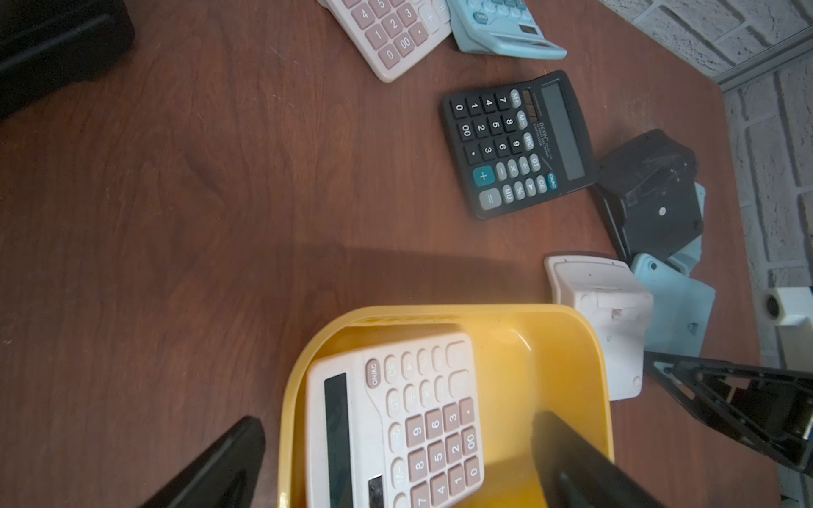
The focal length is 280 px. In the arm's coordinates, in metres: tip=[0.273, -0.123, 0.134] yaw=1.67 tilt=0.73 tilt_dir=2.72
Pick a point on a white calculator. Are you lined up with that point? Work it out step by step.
White calculator: pixel (394, 452)
Going straight down, the gripper lands at: (344, 372)
Offset right in the image: about 0.035 m
Offset up in the image: about -0.051 m
Image right, in the arm's axes = (cos(yaw), sin(yaw)) = (cos(1.67), sin(1.67)) = (-0.099, 0.995)
Image up, in the arm's axes = (-sin(yaw), cos(yaw)) = (-0.995, -0.099)
Move = offset right * image right + offset up * image up = 0.035 * (-0.099, 0.995) + (-0.051) * (-0.995, -0.099) = (0.047, 0.040) m
Target = tip + move = (0.273, -0.123) + (0.047, 0.040) = (0.320, -0.083) m
Length of the move = sqrt(0.047^2 + 0.040^2) = 0.062 m
Lined up (within 0.02 m)? 0.062 >= 0.02, so no
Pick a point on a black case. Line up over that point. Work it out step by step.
Black case: pixel (63, 39)
Going straight down, the gripper lands at: (344, 372)
Offset right in the image: about -0.144 m
Offset up in the image: about 0.161 m
Image right, in the arm's axes = (cos(yaw), sin(yaw)) = (cos(1.67), sin(1.67)) = (-0.099, 0.995)
Image up, in the arm's axes = (-sin(yaw), cos(yaw)) = (-0.995, -0.099)
Move = offset right * image right + offset up * image up = -0.144 * (-0.099, 0.995) + 0.161 * (-0.995, -0.099) = (-0.146, -0.159) m
Target = tip + move = (0.273, -0.123) + (-0.146, -0.159) = (0.127, -0.282) m
Length of the move = sqrt((-0.146)^2 + (-0.159)^2) = 0.216 m
Already lined up (within 0.02 m)? 0.216 >= 0.02, so no
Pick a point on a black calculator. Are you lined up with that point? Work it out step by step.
Black calculator: pixel (515, 128)
Going straight down, the gripper lands at: (344, 372)
Offset right in the image: about 0.171 m
Offset up in the image: about 0.201 m
Image right, in the arm's axes = (cos(yaw), sin(yaw)) = (cos(1.67), sin(1.67)) = (-0.099, 0.995)
Image up, in the arm's axes = (-sin(yaw), cos(yaw)) = (-0.995, -0.099)
Move = offset right * image right + offset up * image up = 0.171 * (-0.099, 0.995) + 0.201 * (-0.995, -0.099) = (-0.217, 0.150) m
Target = tip + move = (0.273, -0.123) + (-0.217, 0.150) = (0.056, 0.027) m
Length of the move = sqrt((-0.217)^2 + 0.150^2) = 0.264 m
Lined up (within 0.02 m)? 0.264 >= 0.02, so no
